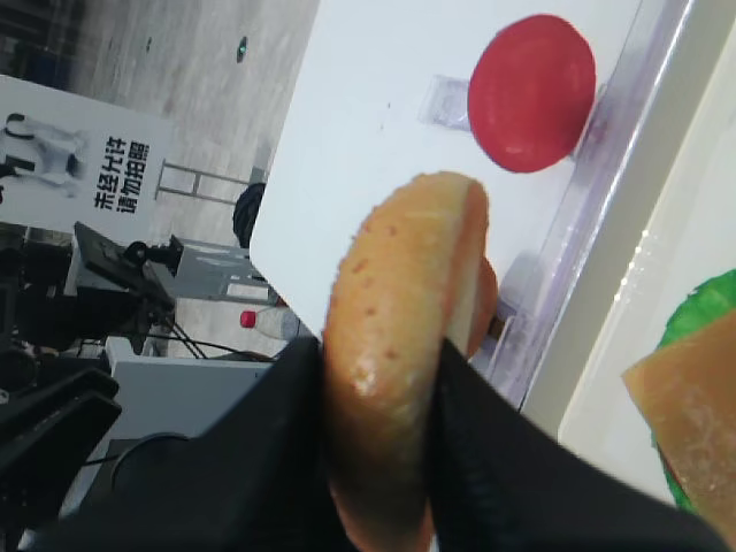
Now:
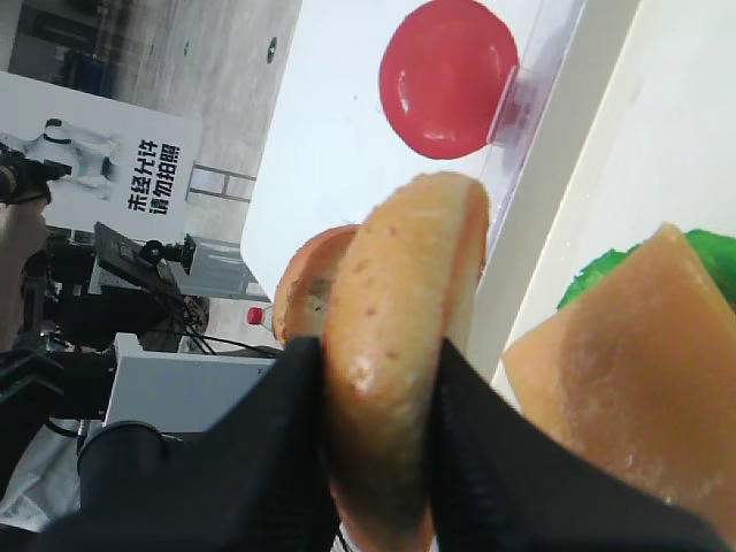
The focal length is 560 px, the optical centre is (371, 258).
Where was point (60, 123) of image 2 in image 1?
[23, 118]
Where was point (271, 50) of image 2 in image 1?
[242, 49]
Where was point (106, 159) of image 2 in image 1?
[71, 156]
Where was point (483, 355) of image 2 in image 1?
[563, 370]
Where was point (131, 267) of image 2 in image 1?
[117, 268]
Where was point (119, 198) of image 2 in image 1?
[85, 196]
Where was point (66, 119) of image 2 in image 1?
[29, 113]
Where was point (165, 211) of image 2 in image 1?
[133, 209]
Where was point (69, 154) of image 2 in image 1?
[32, 150]
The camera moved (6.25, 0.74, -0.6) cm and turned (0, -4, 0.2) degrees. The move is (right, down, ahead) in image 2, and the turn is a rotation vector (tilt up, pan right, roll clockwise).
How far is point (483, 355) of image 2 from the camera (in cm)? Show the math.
In image 1: (563, 370)
Lens distortion: small
Corrected for the turn = (563, 370) rotated by (0, 4, -0.2) degrees = (608, 372)
Shift in x = 608 - 483 = 125 px
Pixels from centre = 608 - 371 = 237 px
Depth = (focal length * move right - pixels from centre * move ahead) / shift = (560 * 6.25 - 237 * (-0.6)) / 125 = (3500 - (-142.2)) / 125 = 3642.2 / 125 = 29.1 cm
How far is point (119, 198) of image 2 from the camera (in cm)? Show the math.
In image 1: (85, 196)
Lens distortion: small
Corrected for the turn = (85, 196) rotated by (0, 4, -0.2) degrees = (132, 199)
Shift in x = 132 - 119 = 13 px
Pixels from centre = 132 - 371 = -239 px
Depth = (focal length * move right - pixels from centre * move ahead) / shift = (560 * 6.25 - (-239) * (-0.6)) / 13 = (3500 - 143.4) / 13 = 3356.6 / 13 = 258.2 cm
